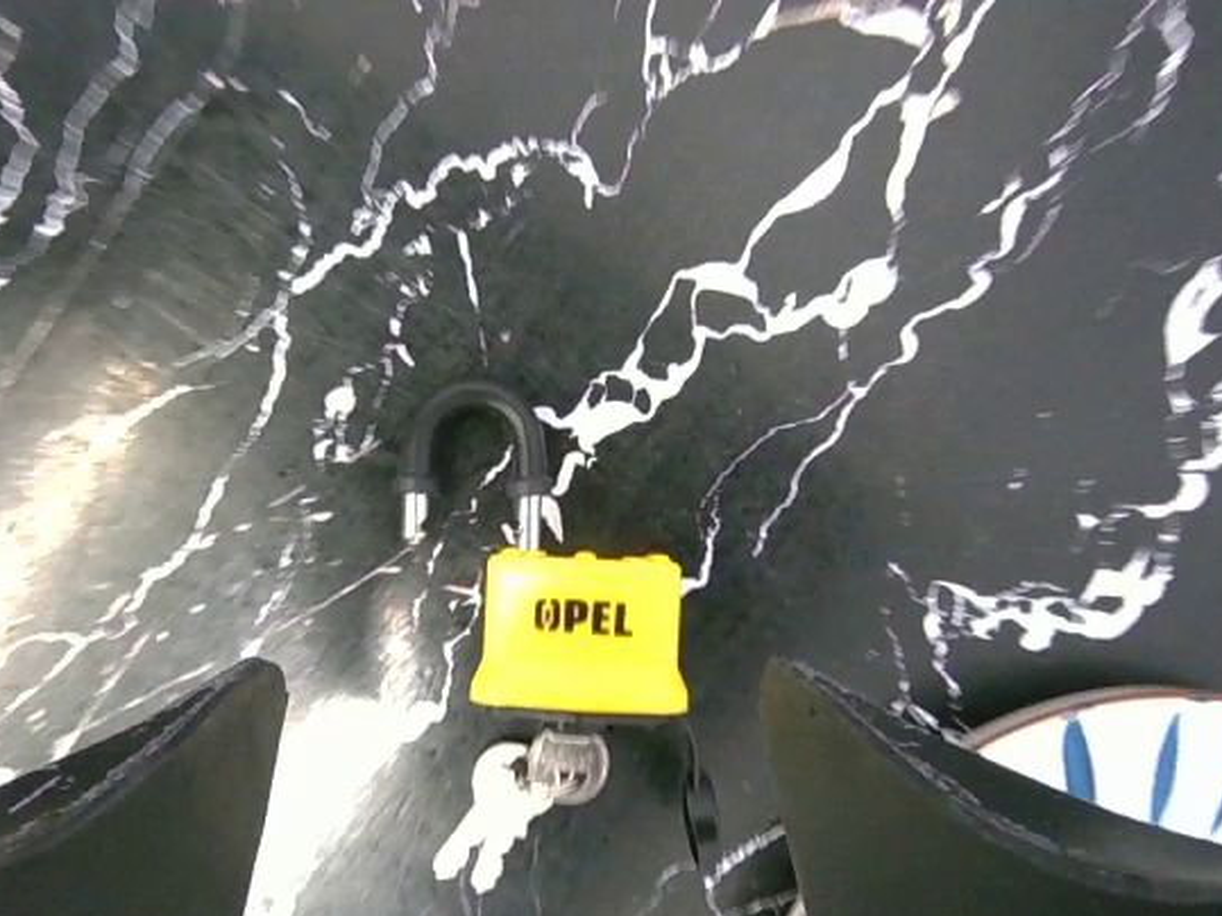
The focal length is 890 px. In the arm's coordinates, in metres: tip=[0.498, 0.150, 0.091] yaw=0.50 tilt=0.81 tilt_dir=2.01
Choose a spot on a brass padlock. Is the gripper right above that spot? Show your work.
Brass padlock: pixel (581, 629)
Where the gripper would land: (511, 626)
Error right in the picture ≈ 0.016 m
Error up in the picture ≈ -0.001 m
Picture right, in the arm's axes = (cos(yaw), sin(yaw)) = (cos(0.50), sin(0.50)) = (0.878, 0.479)
Picture up, in the arm's axes = (-sin(yaw), cos(yaw)) = (-0.479, 0.878)
Move = error right × picture right + error up × picture up = 0.016 × (0.878, 0.479) + (-0.001) × (-0.479, 0.878) = (0.015, 0.007) m
Target = tip + move = (0.498, 0.150) + (0.015, 0.007) = (0.513, 0.157) m
Distance to move = √(0.015² + 0.007²) = 0.017 m
Lined up (within 0.02 m)? 0.017 < 0.02, so yes
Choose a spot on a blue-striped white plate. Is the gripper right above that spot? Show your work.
Blue-striped white plate: pixel (1150, 753)
Where the gripper would land: (511, 626)
Error right in the picture ≈ 0.163 m
Error up in the picture ≈ -0.039 m
Picture right, in the arm's axes = (cos(yaw), sin(yaw)) = (cos(0.50), sin(0.50)) = (0.878, 0.479)
Picture up, in the arm's axes = (-sin(yaw), cos(yaw)) = (-0.479, 0.878)
Move = error right × picture right + error up × picture up = 0.163 × (0.878, 0.479) + (-0.039) × (-0.479, 0.878) = (0.162, 0.044) m
Target = tip + move = (0.498, 0.150) + (0.162, 0.044) = (0.660, 0.194) m
Distance to move = √(0.162² + 0.044²) = 0.168 m
Lined up (within 0.02 m)? 0.168 ≥ 0.02, so no
